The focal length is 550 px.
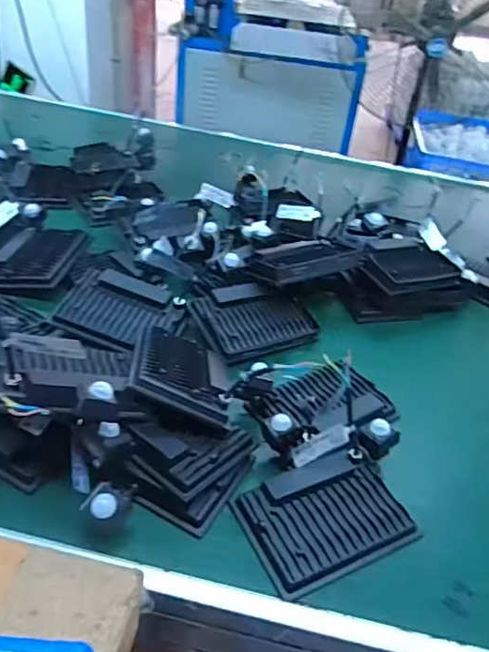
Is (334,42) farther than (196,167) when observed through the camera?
Yes

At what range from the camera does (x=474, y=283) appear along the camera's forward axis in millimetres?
1014

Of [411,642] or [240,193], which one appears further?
[240,193]

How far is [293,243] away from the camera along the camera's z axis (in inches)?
40.10

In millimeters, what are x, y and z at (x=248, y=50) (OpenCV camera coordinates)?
(15, -1124, 2240)

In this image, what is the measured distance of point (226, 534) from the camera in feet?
2.169

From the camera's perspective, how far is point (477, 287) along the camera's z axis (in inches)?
40.06

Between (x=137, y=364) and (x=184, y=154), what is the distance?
3.165 ft

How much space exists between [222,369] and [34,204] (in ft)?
1.755

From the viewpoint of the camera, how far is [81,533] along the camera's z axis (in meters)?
0.610

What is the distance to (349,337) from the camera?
1.026 metres

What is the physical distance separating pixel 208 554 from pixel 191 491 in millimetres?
96

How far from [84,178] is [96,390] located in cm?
79.7

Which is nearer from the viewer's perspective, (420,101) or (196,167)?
(196,167)

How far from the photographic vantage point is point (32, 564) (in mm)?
519

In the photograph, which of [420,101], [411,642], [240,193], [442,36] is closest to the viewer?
[411,642]

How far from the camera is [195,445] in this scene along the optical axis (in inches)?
24.87

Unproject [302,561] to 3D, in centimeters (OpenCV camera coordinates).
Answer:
(6.0, 24.2, 56.9)

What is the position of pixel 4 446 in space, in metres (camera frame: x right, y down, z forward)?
(-0.266, 0.133, 0.617)

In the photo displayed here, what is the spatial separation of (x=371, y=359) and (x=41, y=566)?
2.183ft

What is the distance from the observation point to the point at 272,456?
710 millimetres

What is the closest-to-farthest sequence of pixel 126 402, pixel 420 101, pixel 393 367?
pixel 126 402
pixel 393 367
pixel 420 101

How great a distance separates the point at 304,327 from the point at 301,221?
9.71 inches
